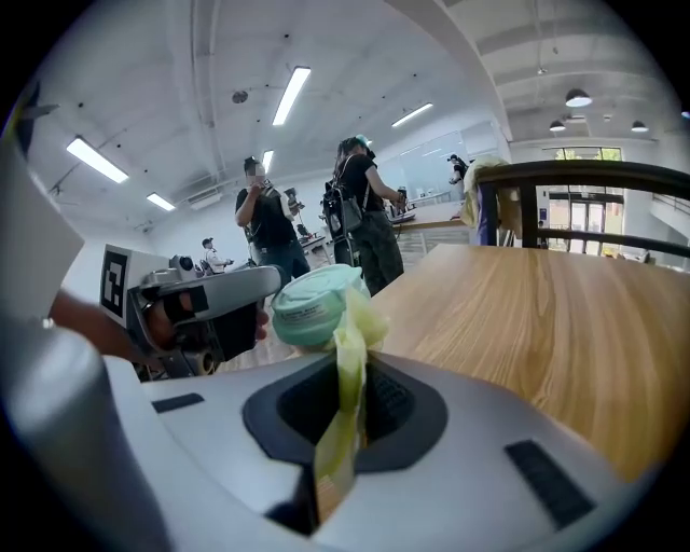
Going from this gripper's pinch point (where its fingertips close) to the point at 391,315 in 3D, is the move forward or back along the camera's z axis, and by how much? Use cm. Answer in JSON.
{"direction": "forward", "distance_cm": 24.2}

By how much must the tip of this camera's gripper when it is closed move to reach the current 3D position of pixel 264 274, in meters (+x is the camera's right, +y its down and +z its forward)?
(-0.062, -0.050, 0.014)

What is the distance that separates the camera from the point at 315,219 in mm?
5134

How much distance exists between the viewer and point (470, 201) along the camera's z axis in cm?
57.0

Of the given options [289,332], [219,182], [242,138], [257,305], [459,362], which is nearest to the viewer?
[289,332]

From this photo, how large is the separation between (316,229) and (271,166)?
2.419m

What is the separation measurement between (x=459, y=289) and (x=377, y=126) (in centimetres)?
565.5

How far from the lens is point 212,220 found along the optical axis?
12.071 ft

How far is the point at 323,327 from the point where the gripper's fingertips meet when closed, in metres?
0.020

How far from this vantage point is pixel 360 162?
0.943 metres

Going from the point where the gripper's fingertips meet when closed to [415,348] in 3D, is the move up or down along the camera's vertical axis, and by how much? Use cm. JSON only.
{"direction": "down", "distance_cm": 7.9}

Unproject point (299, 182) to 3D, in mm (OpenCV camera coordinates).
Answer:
(-1662, -2778, 4634)

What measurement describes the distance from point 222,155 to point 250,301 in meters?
4.665

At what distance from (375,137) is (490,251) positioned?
5.610 metres

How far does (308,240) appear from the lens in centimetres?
242.0

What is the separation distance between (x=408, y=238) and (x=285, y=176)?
4066mm

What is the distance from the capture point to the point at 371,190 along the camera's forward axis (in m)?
1.004

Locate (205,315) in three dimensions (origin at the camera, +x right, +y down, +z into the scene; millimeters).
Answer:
(-107, 33, 93)

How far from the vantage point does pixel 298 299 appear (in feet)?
0.368

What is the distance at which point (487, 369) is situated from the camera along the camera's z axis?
16.5cm

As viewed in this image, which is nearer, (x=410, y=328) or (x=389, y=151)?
(x=410, y=328)

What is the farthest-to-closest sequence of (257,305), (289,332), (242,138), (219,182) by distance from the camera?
1. (219,182)
2. (242,138)
3. (257,305)
4. (289,332)

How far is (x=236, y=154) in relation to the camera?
300.8 cm

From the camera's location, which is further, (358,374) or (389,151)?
(389,151)

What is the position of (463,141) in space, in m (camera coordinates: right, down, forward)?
(2.779, -3.223, 2.929)

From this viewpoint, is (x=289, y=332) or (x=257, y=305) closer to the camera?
(x=289, y=332)

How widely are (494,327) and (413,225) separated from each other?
1025mm
